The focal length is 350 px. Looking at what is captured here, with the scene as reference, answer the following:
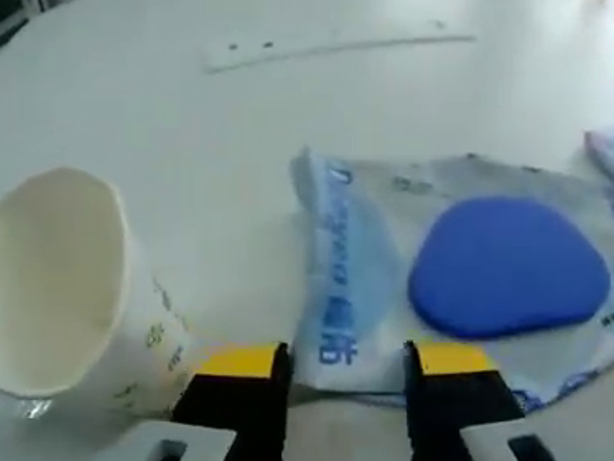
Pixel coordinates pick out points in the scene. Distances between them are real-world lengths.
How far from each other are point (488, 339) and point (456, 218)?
6.0cm

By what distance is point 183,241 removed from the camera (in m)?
0.172

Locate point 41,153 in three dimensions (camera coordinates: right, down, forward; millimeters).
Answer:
(-219, -55, 221)

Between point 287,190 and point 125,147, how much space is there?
4.94 inches

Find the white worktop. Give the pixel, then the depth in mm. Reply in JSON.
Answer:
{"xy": [186, 104], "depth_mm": 242}

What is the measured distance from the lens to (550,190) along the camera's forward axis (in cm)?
16.5

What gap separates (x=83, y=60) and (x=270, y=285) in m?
0.375

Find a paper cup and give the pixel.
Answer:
[53,293]

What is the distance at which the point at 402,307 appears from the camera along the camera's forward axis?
13.8 centimetres

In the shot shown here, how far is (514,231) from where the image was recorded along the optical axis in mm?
151

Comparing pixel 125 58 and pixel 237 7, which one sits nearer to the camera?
pixel 125 58

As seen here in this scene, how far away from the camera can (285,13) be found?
34.5 centimetres

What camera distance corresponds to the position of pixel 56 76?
303 millimetres

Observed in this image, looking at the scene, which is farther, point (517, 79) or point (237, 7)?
point (237, 7)

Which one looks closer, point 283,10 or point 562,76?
point 562,76

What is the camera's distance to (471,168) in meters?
0.172

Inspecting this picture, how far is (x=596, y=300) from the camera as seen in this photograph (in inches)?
5.00

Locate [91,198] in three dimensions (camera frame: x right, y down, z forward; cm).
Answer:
(-6.0, -0.7, 8.4)

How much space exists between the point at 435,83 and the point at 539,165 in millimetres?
109
